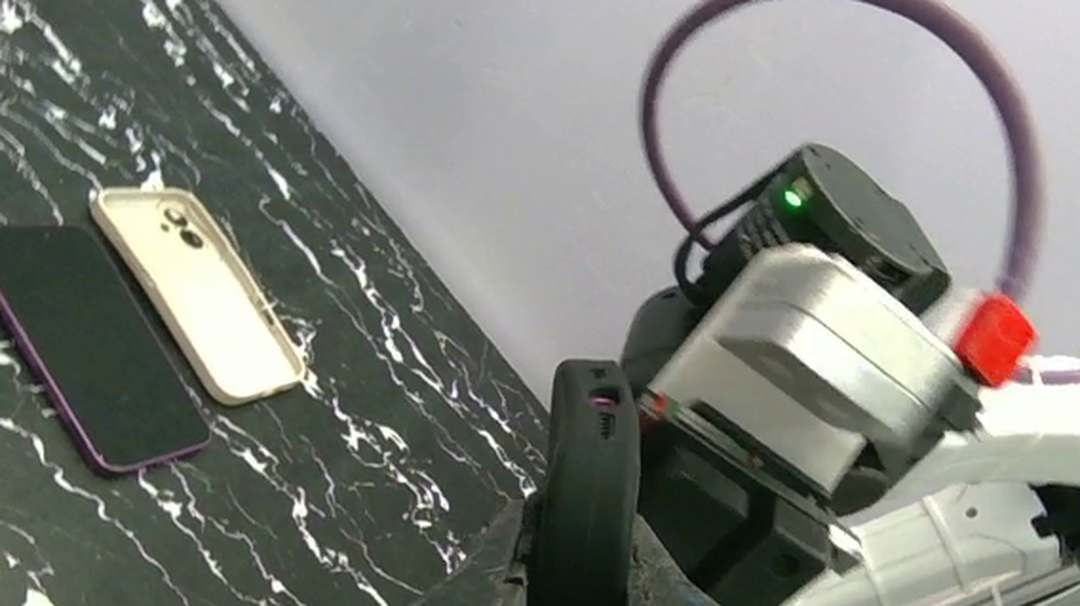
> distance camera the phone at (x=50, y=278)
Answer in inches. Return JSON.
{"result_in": 17}
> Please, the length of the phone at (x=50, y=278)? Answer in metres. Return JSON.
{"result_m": 0.15}
